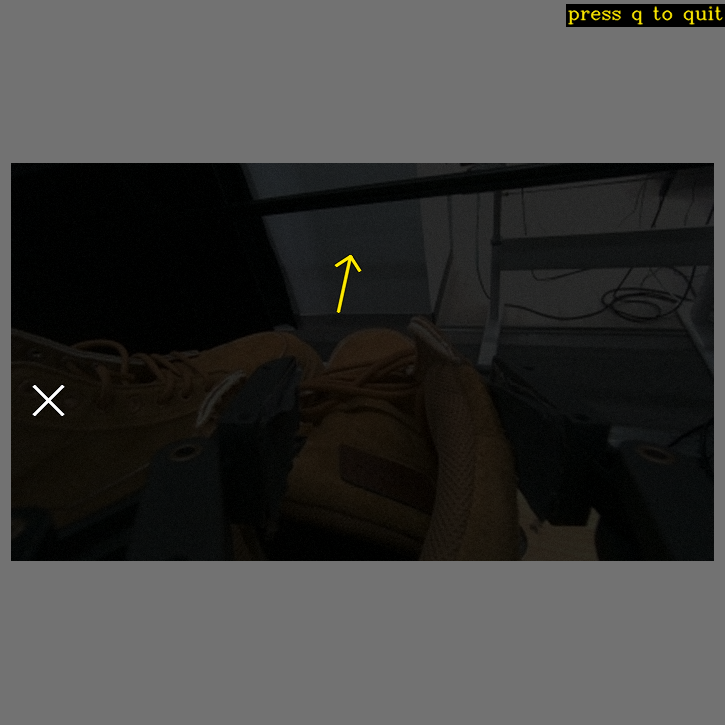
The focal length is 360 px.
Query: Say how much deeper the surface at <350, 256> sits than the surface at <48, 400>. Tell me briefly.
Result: Approximately 1.47 meters.
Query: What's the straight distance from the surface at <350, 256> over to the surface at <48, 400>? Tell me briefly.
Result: It comes to 1.56 meters.
